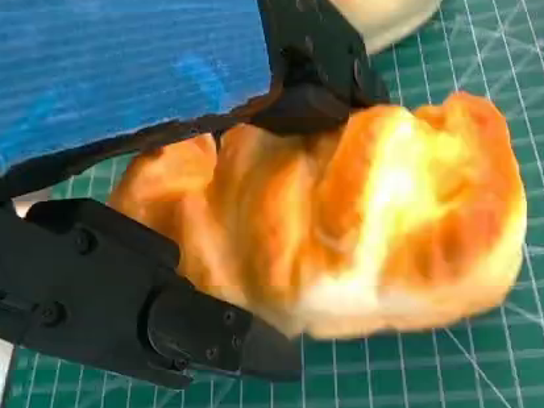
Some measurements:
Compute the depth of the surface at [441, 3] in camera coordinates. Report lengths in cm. Roughly 19.8 cm from the viewpoint.
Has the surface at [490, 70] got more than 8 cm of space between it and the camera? yes
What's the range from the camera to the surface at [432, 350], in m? Roughly 0.138 m.
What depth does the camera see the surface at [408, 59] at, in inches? Approximately 7.5 in.
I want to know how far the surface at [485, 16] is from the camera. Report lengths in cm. The surface at [485, 16] sits about 18.9 cm away.
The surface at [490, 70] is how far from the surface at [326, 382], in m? About 0.118 m, straight-line.
